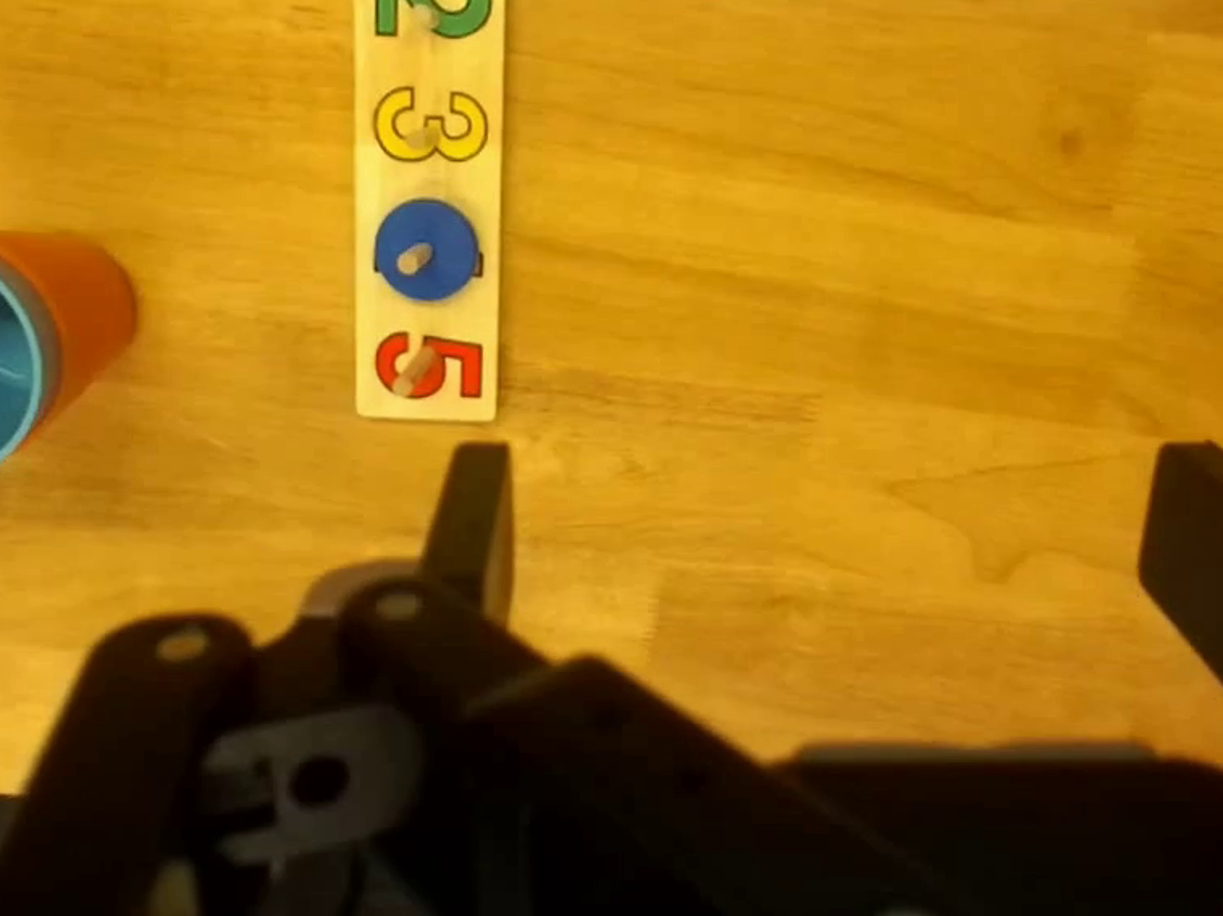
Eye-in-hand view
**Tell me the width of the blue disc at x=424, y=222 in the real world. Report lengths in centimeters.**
3.9

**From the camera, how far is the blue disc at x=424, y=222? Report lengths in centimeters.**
44.4

